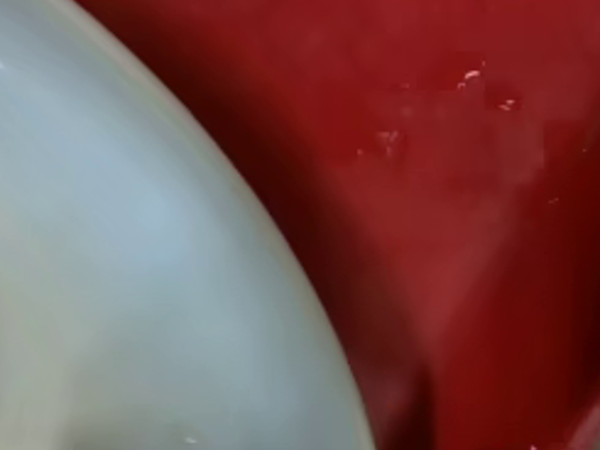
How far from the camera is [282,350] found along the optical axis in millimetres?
100

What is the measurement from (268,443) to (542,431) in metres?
0.036

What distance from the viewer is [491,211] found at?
0.104m

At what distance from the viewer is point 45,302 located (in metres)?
0.101

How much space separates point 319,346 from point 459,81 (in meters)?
0.037

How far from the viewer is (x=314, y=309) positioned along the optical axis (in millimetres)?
99

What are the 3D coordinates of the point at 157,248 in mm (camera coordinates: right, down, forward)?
(-18, 3, 98)

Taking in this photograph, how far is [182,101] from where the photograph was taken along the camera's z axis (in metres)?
0.097

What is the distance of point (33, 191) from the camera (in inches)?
3.83

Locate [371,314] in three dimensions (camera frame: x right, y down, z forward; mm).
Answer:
(9, 12, 106)

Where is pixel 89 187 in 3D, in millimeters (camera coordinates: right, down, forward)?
(-26, -5, 97)

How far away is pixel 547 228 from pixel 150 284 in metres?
0.051

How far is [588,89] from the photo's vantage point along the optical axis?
0.327 feet

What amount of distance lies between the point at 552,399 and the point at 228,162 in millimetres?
53

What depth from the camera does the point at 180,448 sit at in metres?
0.107

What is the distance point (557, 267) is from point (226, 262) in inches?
1.69

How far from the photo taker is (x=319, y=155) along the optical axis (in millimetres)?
100
